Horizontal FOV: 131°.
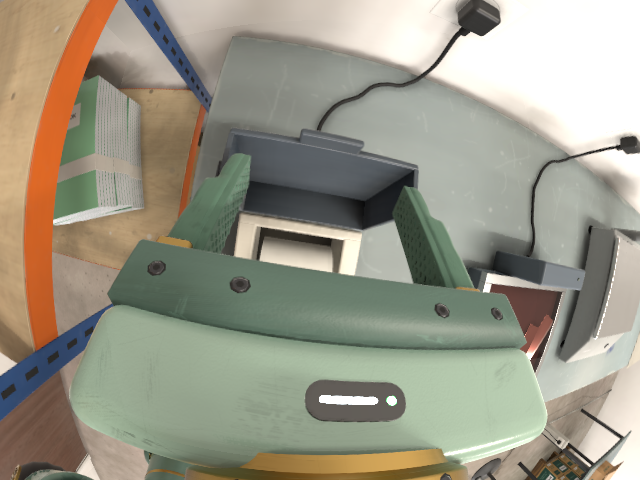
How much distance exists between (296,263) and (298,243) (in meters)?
0.031

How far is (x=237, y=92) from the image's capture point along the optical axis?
33.2 centimetres

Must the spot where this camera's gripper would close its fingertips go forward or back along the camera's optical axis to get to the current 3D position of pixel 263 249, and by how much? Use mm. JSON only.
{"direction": "forward", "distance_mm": 130}

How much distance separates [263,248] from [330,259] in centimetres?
7.0

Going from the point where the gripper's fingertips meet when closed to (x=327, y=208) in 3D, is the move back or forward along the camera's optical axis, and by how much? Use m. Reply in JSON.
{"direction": "forward", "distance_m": 0.137}

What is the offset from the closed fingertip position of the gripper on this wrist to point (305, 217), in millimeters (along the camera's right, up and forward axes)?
(-18, -7, 133)

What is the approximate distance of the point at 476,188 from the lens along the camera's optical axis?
39.4cm

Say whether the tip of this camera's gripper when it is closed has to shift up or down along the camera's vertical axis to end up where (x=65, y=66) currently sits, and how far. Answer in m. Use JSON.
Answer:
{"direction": "up", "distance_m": 0.127}

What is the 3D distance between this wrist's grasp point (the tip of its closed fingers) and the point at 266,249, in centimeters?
14.8

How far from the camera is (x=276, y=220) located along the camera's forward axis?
0.934 feet

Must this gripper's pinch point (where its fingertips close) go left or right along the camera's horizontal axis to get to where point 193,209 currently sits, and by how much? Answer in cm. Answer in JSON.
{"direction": "left", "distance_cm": 5.0}

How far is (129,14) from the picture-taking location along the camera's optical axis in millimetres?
246

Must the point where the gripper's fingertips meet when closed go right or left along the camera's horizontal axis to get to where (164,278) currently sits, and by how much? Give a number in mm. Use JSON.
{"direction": "left", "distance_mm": 38}

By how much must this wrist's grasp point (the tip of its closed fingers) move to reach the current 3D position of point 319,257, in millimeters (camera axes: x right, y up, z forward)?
(-4, -48, 139)

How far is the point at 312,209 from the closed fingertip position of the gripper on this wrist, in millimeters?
135

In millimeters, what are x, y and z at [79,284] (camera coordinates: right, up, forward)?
(-1181, -219, 1005)

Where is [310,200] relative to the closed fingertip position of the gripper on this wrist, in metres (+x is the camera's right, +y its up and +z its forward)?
(-0.013, 0.010, 0.135)

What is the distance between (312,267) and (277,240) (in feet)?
0.165

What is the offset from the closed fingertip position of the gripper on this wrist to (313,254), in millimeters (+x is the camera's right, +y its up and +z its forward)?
(-10, -45, 140)

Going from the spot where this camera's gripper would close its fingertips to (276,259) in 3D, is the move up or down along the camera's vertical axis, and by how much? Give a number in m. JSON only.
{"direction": "down", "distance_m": 0.049}
